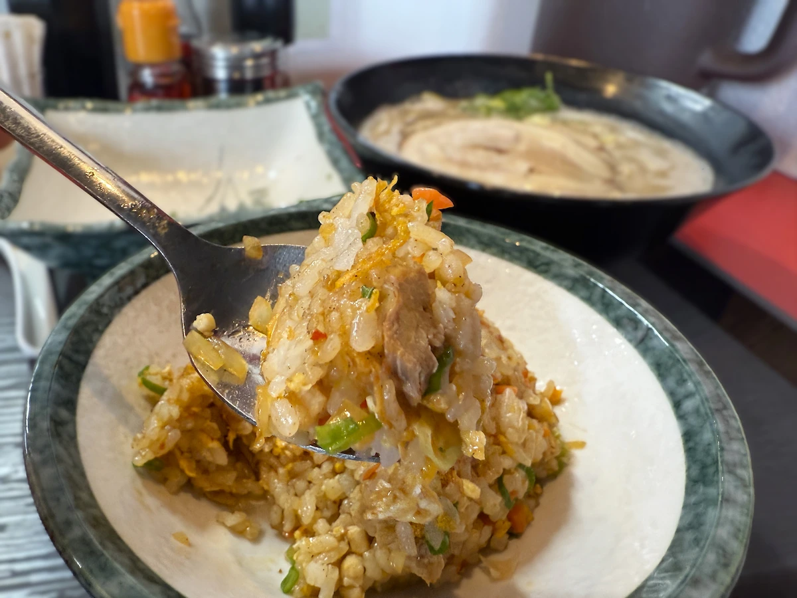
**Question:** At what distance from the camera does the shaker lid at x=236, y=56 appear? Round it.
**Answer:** 0.46 m.

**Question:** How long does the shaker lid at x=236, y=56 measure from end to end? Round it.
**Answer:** 0.05 m.

